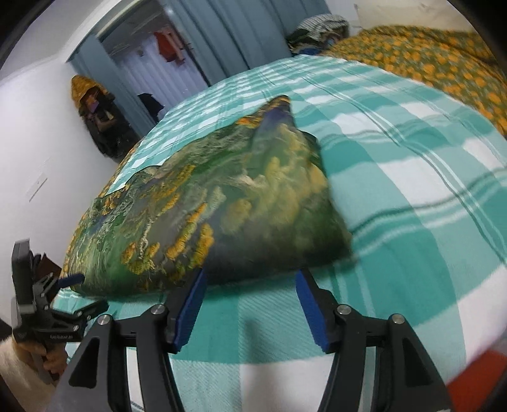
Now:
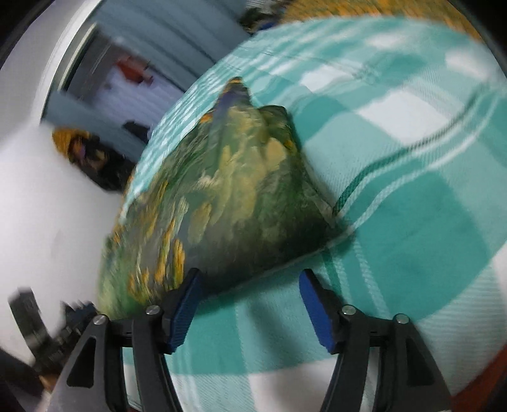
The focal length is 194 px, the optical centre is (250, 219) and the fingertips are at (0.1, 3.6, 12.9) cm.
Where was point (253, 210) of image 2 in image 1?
[293, 219]
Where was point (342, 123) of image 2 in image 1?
[365, 170]
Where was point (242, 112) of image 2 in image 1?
[292, 132]
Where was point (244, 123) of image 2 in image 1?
[294, 144]
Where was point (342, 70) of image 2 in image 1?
[374, 123]
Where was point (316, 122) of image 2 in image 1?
[343, 161]
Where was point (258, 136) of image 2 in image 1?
[305, 159]
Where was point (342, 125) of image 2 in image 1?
[364, 172]
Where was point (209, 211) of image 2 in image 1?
[247, 208]
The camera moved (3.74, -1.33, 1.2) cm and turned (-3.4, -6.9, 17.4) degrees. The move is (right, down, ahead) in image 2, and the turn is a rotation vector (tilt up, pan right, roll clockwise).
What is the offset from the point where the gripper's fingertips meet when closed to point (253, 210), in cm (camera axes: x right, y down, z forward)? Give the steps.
Match in image 1: (293, 219)
Lens distortion: small
Corrected for the turn = (293, 219) rotated by (3.4, 6.9, -17.4) degrees = (314, 190)
Disparity in x = 314 - 253 = 61 px
Pixels from centre = 314 - 250 = 64 px
Depth = (focal length · move right - pixels from centre · move ahead) / disparity = (194 · 3.74 - 64 · 1.2) / 61 = (725.56 - 76.8) / 61 = 648.76 / 61 = 10.6 cm
Right of the camera = (x - centre x) · depth / focal length = (253 - 250) · 10.6 / 194 = 0.2 cm
Down from the camera = (y - centre y) · depth / focal length = (210 - 219) · 10.6 / 194 = -0.5 cm
Offset = (right, down, depth) - fingertips = (0.2, -0.5, 10.6) - (0.1, 3.6, 12.9) = (0.1, -4.1, -2.3) cm
Between the fingers? no
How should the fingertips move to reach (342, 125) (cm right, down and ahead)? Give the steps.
Match in image 1: (364, 172)
Lens distortion: too large to triangulate
Depth by eye ≈ 14.3 cm
Right of the camera ≈ 8.0 cm
Down from the camera ≈ -8.2 cm
Offset = (right, down, depth) - fingertips = (8.0, -8.2, 14.3) - (0.1, 3.6, 12.9) = (7.9, -11.8, 1.4) cm
Between the fingers? no
